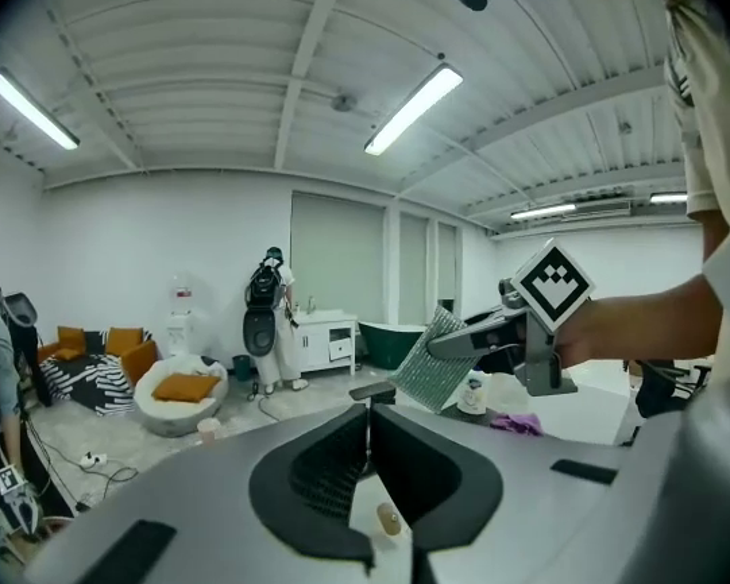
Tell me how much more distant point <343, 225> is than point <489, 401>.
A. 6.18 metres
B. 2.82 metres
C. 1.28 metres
C
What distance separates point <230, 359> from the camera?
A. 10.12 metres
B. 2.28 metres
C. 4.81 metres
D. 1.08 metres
B
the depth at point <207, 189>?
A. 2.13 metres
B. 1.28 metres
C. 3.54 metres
A
